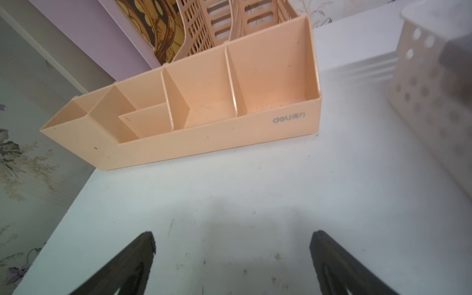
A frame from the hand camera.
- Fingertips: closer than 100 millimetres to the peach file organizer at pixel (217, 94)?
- no
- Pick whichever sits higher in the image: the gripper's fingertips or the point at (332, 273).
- the gripper's fingertips
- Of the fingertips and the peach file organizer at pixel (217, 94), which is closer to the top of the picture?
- the peach file organizer at pixel (217, 94)
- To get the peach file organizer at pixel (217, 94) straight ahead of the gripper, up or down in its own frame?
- up
